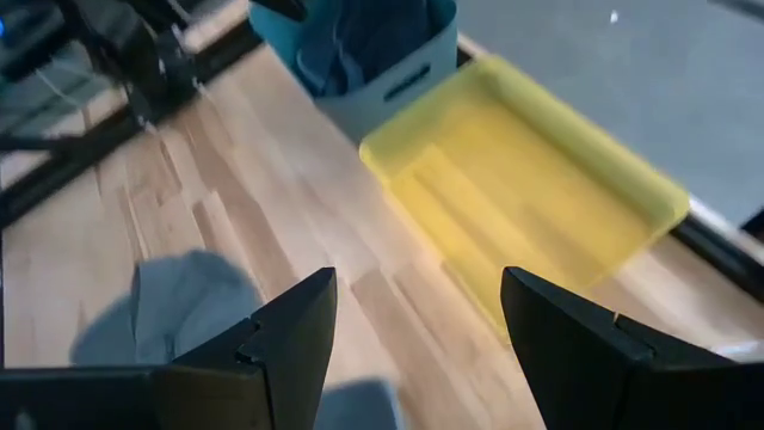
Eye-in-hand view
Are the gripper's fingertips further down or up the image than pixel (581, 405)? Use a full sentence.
The gripper's fingertips are further up in the image.

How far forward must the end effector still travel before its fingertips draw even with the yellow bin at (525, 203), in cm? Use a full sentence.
Counting only the direction the gripper points, the yellow bin at (525, 203) is ahead of the jaw tips by 29.8 cm.

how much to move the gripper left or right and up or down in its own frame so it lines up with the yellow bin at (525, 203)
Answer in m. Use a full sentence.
It's 0.134 m right and 0.078 m down in the gripper's frame.

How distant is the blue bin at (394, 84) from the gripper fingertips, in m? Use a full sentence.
Right now, the blue bin at (394, 84) is 0.331 m from the gripper tips.

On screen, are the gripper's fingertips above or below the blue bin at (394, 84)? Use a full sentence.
The gripper's fingertips appear below the blue bin at (394, 84) in the camera image.

